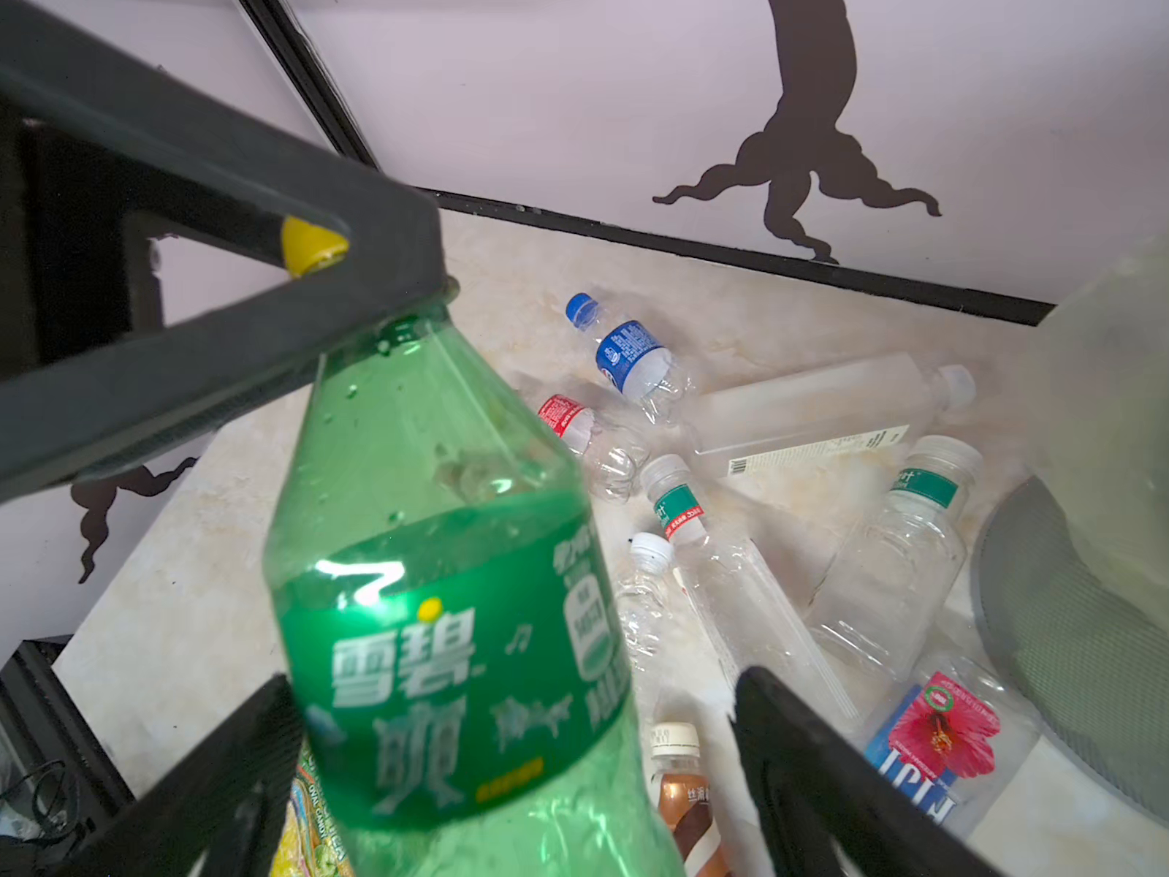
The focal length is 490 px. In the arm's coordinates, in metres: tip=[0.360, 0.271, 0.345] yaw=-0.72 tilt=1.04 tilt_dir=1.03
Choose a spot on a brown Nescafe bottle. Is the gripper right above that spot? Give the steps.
Brown Nescafe bottle: pixel (684, 799)
Spot straight below the gripper: (509, 697)
Error right in the picture ≈ 0.021 m
Error up in the picture ≈ -0.040 m
Picture right, in the arm's axes = (cos(yaw), sin(yaw)) = (cos(-0.72), sin(-0.72)) = (0.752, -0.659)
Picture up, in the arm's axes = (-sin(yaw), cos(yaw)) = (0.659, 0.752)
Move = error right × picture right + error up × picture up = 0.021 × (0.752, -0.659) + (-0.040) × (0.659, 0.752) = (-0.011, -0.044) m
Goal = tip + move = (0.360, 0.271) + (-0.011, -0.044) = (0.349, 0.227) m
Length of the move = √((-0.011)² + (-0.044)²) = 0.045 m
Lined up (within 0.02 m)? 0.045 ≥ 0.02, so no
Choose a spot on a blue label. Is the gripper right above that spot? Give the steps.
Blue label: pixel (630, 342)
Spot straight below the gripper: (509, 697)
Error right in the picture ≈ 0.033 m
Error up in the picture ≈ 0.275 m
Picture right, in the arm's axes = (cos(yaw), sin(yaw)) = (cos(-0.72), sin(-0.72)) = (0.752, -0.659)
Picture up, in the arm's axes = (-sin(yaw), cos(yaw)) = (0.659, 0.752)
Move = error right × picture right + error up × picture up = 0.033 × (0.752, -0.659) + 0.275 × (0.659, 0.752) = (0.206, 0.185) m
Goal = tip + move = (0.360, 0.271) + (0.206, 0.185) = (0.566, 0.456) m
Length of the move = √(0.206² + 0.185²) = 0.277 m
Lined up (within 0.02 m)? 0.277 ≥ 0.02, so no
